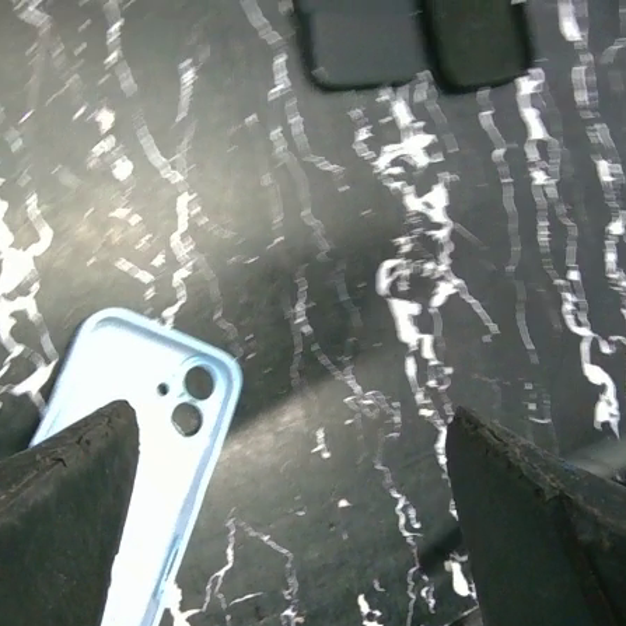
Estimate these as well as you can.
Are my fingertips within 60 mm of the phone near (135, 363)? Answer yes or no. No.
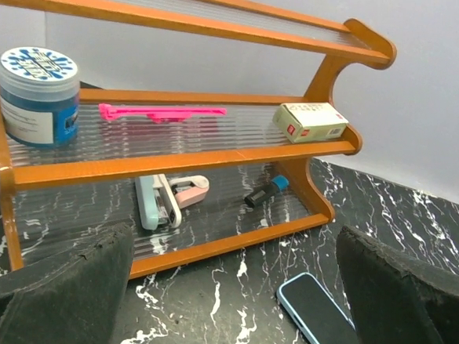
Are my fingertips within 160 mm of the black phone? Answer yes or no. No.
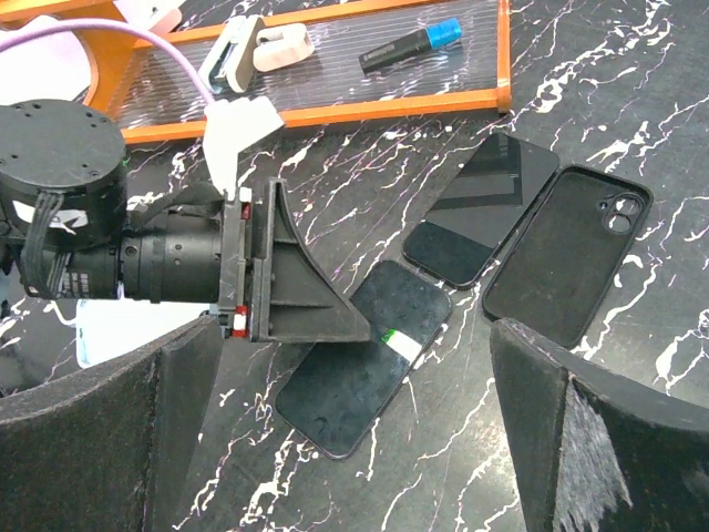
Are my fingertips within 100 mm of the phone near (334, 398)? Answer yes or no. No.
